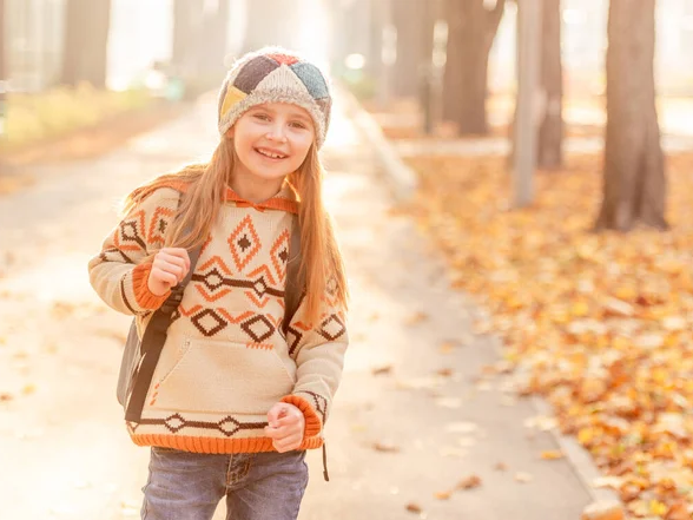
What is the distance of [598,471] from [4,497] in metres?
2.69

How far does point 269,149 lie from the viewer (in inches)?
130

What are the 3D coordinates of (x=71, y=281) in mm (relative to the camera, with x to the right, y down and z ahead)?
(-2313, 178, 10088)

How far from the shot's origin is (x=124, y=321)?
8.69 meters

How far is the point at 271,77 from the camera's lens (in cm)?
323

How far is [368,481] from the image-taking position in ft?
17.9

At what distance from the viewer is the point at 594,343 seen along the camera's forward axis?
313 inches

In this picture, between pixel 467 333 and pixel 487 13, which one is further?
pixel 487 13

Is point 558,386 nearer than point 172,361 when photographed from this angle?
No

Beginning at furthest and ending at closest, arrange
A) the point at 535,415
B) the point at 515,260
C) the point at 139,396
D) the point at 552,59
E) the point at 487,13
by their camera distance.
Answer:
the point at 487,13 → the point at 552,59 → the point at 515,260 → the point at 535,415 → the point at 139,396

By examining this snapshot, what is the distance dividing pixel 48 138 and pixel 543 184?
12.0 m

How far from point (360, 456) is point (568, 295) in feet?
13.8

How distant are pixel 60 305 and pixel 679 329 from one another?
451 cm

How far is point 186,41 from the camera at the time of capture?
49.4 metres

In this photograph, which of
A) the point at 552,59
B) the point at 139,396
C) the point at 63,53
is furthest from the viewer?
the point at 63,53

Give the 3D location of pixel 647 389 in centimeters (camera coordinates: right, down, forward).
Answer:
(169, 73, 673)

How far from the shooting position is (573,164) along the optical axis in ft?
64.2

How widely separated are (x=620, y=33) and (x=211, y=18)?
54.7 m

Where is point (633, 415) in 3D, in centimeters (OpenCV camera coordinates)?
(153, 83, 639)

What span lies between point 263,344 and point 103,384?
400 cm

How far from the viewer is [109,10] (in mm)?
33694

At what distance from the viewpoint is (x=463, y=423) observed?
6.43 m

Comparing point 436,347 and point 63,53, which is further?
point 63,53
